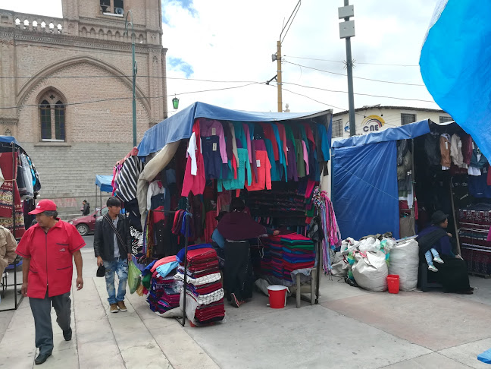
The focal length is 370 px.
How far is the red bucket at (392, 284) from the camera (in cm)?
638.3
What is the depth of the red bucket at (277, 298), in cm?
570.7
